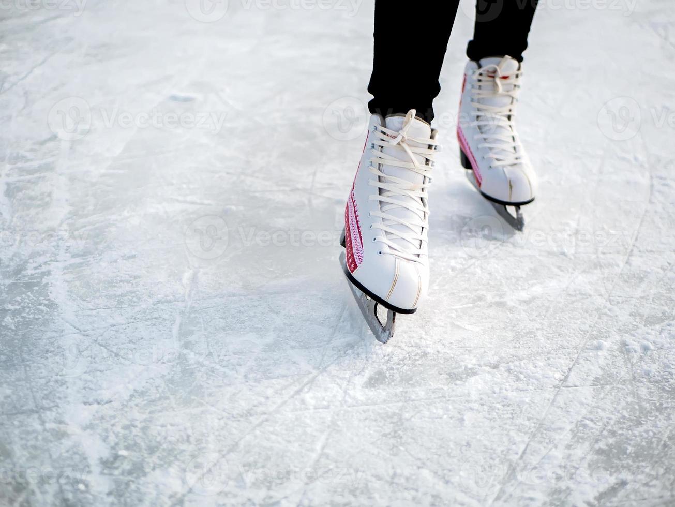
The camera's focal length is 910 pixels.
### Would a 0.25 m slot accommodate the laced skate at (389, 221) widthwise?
Yes

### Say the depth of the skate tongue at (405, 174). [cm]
117.6 cm

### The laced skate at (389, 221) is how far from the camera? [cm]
116.4 cm

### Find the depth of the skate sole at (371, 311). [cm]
117.8 cm

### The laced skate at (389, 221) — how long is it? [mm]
291 mm

